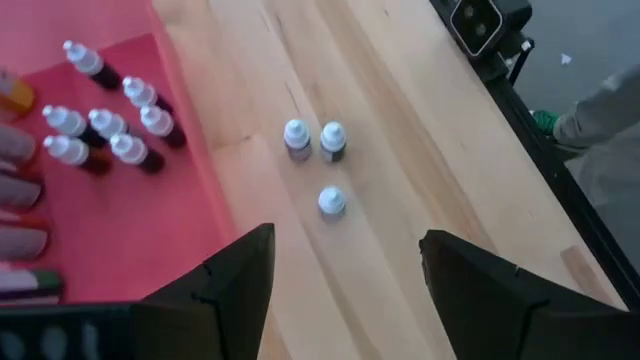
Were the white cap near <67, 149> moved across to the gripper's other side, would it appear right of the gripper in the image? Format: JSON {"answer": "yes"}
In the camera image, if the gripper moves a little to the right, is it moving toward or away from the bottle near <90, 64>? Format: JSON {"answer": "away from"}
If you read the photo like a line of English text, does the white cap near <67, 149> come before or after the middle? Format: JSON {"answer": "before"}
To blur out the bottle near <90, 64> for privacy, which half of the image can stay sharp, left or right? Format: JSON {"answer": "right"}
